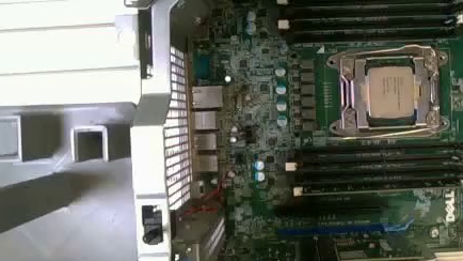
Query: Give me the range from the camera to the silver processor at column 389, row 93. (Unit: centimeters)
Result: Approximately 35.0 centimeters.
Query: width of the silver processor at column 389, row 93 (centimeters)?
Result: Looks like 3.7 centimeters.
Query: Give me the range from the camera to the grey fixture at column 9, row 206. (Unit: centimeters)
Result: Its depth is about 28.5 centimeters.
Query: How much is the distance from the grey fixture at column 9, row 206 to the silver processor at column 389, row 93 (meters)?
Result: I'd say 0.296 meters.
